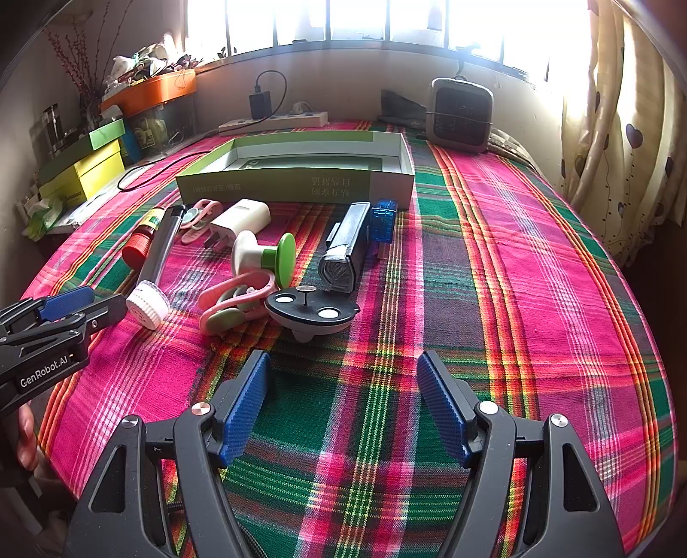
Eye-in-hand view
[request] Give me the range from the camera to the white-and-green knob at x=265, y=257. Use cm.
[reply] 14.5
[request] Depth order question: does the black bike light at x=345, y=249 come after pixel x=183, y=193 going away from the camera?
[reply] Nope.
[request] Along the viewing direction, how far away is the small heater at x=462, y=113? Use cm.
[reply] 33.9
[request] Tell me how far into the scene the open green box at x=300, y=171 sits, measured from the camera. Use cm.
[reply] 21.0
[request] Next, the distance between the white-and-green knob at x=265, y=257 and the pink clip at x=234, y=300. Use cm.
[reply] 3.1
